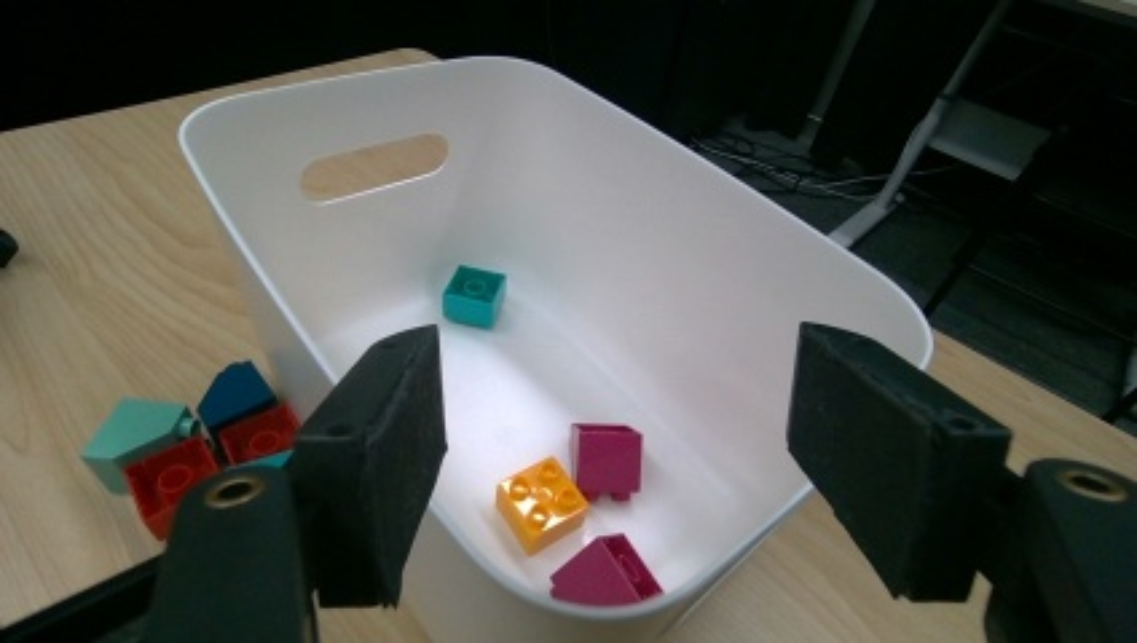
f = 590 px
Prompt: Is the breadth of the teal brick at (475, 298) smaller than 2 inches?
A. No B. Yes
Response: B

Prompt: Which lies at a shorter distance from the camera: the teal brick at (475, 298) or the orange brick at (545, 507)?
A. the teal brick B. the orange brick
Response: B

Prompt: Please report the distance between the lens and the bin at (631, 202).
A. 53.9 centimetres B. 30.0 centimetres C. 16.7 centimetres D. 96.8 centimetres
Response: B

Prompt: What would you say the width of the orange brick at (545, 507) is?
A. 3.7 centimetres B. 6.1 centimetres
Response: A

